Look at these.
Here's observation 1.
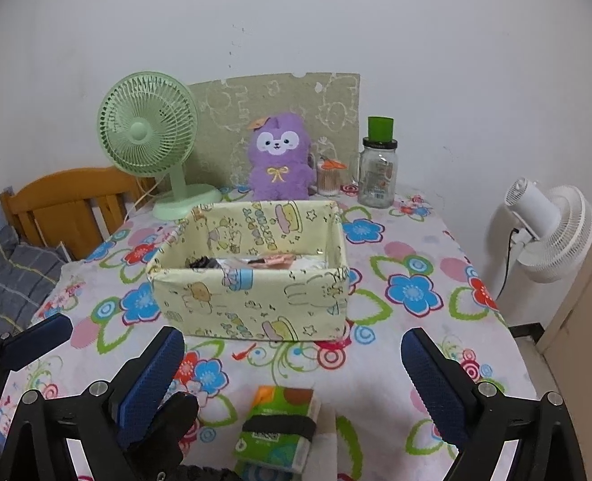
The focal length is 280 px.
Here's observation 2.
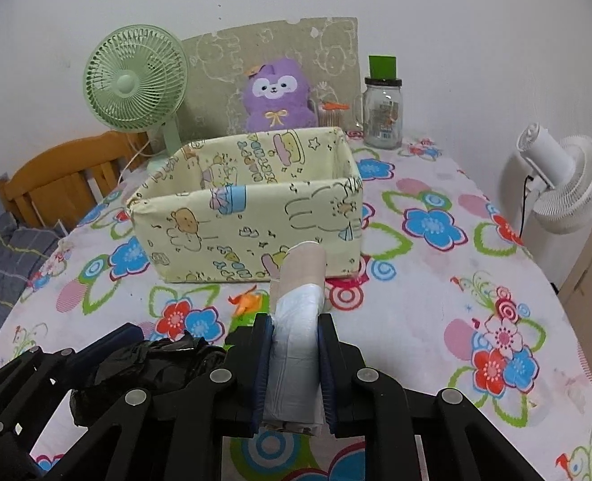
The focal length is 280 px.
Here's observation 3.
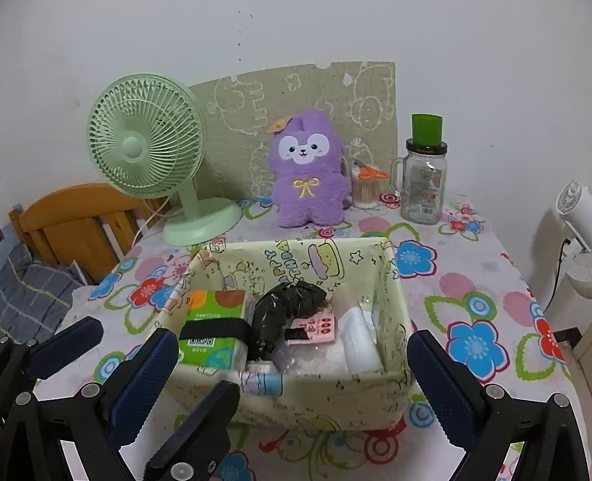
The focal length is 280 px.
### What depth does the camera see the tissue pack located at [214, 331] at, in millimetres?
It's 196 millimeters away.

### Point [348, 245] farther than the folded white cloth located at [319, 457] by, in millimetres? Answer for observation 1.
284 millimeters.

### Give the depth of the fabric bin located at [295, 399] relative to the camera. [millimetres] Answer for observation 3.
Roughly 156 millimeters from the viewpoint.

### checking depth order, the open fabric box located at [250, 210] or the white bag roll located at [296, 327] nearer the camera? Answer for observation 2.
The white bag roll.

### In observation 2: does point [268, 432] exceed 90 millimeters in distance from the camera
Yes.

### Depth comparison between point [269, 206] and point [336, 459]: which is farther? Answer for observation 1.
Point [269, 206] is deeper.

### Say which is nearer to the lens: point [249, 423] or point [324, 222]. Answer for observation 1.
Looks like point [249, 423].

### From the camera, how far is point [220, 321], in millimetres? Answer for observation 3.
It's 202 millimeters away.

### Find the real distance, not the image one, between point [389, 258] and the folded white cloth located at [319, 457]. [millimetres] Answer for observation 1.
About 308 millimeters apart.

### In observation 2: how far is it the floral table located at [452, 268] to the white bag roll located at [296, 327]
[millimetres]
~206 millimeters

